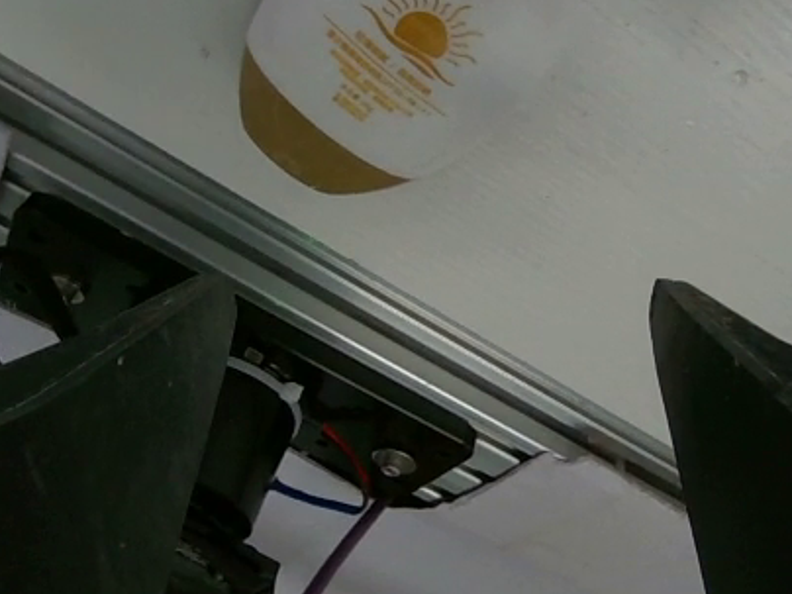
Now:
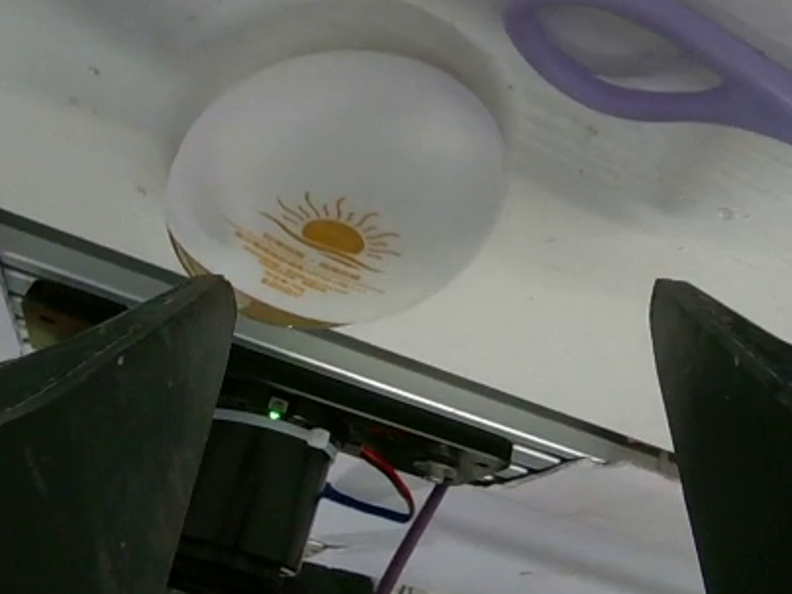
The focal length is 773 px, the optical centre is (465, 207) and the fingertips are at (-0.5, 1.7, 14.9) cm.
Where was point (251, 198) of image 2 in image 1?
out of view
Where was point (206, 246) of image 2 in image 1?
[289, 57]
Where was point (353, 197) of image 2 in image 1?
out of view
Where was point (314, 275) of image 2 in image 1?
[388, 87]
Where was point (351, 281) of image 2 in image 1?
[421, 97]
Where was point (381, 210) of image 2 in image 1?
[474, 3]
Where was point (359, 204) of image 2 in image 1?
out of view
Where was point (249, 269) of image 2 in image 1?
[325, 83]
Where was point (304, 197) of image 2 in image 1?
out of view
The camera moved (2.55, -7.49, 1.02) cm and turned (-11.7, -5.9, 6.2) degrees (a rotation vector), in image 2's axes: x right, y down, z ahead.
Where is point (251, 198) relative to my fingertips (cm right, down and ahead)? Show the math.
Match in image 1: out of view, so can't triangulate
Estimated depth ~ 14.3 cm
Right of the camera = (x - centre x) * depth / focal length = (251 - 465) * 14.3 / 773 = -4.0 cm
Down from the camera = (y - centre y) * depth / focal length = (198 - 207) * 14.3 / 773 = -0.2 cm
From the fingertips = (right, down, depth) - fingertips = (-4.0, -0.2, 14.3) - (-0.5, 1.7, 14.9) = (-3.5, -1.9, -0.6) cm
Between the fingers? maybe
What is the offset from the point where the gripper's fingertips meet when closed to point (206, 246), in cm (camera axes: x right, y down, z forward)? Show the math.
Match in image 1: (289, 57)
Lens distortion: small
Without the rotation = (289, 57) rotated by (11.7, 5.9, -6.2) degrees = (339, -94)
Disparity in y = -94 - 246 = -340 px
Pixels from centre = -94 - 207 = -301 px
Depth = (focal length * move down - pixels from centre * move ahead) / disparity = (773 * (-7.49) - (-301) * 1.02) / (-340) = (-5789.77 - (-307.02)) / (-340) = -5482.75 / (-340) = 16.1 cm
Right of the camera = (x - centre x) * depth / focal length = (206 - 465) * 16.1 / 773 = -5.4 cm
Down from the camera = (y - centre y) * depth / focal length = (246 - 207) * 16.1 / 773 = 0.8 cm
From the fingertips = (right, down, depth) - fingertips = (-5.4, 0.8, 16.1) - (-0.5, 1.7, 14.9) = (-4.9, -0.9, 1.2) cm
Between the fingers? maybe
